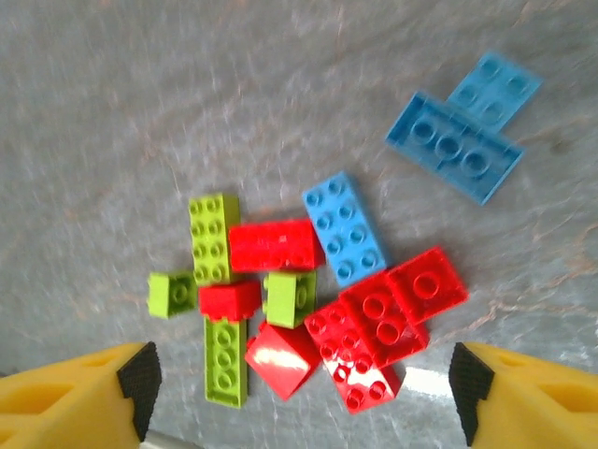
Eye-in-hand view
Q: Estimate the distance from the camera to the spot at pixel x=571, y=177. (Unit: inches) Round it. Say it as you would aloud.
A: Seven inches.
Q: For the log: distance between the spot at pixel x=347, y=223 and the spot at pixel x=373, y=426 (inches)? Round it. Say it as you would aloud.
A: Five inches.
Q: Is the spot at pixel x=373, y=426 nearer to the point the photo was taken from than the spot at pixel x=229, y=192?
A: Yes.
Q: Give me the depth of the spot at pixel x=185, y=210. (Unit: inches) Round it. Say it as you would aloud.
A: Twelve inches.
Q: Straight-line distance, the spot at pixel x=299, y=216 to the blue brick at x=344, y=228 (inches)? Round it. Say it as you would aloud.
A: Two inches.
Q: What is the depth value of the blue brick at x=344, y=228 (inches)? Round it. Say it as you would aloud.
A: Nine inches.
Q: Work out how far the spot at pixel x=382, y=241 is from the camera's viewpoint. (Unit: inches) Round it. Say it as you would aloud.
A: Nine inches.
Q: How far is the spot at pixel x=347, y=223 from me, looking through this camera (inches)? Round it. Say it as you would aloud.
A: Nine inches.
